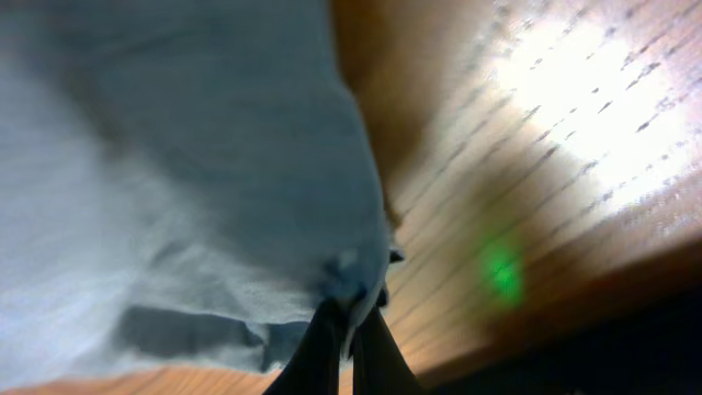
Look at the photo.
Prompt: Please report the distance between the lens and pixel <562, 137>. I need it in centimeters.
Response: Depth: 8cm.

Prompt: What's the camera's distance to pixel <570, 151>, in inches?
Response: The camera is 3in from pixel <570, 151>.

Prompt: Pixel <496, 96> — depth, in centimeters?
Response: Around 7cm.

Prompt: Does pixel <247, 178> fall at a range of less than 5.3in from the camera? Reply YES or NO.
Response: YES

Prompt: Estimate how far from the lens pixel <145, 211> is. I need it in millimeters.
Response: About 105mm from the camera.

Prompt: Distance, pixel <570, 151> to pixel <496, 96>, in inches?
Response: Roughly 1in in a straight line.

